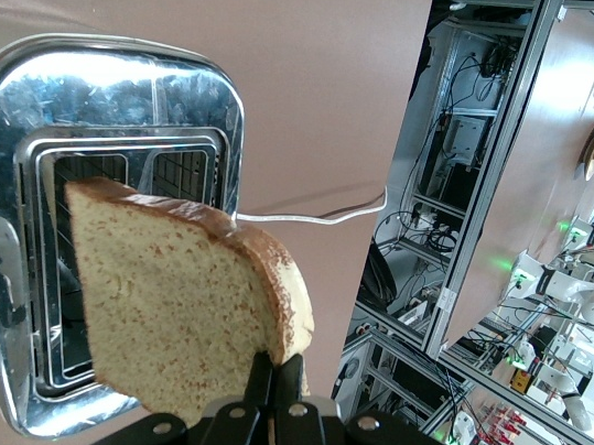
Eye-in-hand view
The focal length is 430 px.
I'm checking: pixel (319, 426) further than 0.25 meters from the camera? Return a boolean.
false
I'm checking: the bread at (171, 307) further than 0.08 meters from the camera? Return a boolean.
true
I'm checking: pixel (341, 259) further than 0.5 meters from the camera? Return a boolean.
true
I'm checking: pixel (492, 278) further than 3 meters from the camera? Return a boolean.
false
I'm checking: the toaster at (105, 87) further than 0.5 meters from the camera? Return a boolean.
false
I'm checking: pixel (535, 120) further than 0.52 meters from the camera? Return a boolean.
true
